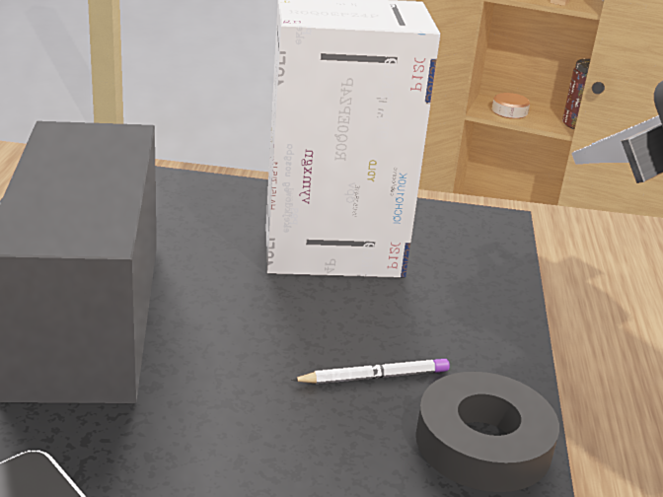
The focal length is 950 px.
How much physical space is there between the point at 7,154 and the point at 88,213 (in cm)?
29.0

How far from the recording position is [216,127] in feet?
9.127

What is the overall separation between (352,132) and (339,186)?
0.037 m

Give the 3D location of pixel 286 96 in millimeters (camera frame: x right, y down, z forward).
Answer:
(-26, -89, 552)

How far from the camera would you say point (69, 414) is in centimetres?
48.2

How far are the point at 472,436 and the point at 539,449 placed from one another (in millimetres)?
32

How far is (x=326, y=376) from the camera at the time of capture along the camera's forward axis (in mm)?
517

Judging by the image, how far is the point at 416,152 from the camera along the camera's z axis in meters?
0.577

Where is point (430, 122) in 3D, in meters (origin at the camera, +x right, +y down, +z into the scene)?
(0.227, -0.288, 2.182)

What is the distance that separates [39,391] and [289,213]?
0.624 feet

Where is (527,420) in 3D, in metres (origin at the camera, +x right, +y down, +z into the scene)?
(0.098, 0.086, 0.479)

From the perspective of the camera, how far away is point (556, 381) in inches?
21.28

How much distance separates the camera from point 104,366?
1.570 ft

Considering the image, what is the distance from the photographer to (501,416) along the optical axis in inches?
19.58

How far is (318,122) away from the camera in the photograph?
1.845 ft

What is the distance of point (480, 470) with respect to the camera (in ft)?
1.491

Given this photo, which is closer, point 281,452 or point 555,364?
point 281,452

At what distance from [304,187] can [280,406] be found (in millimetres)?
147
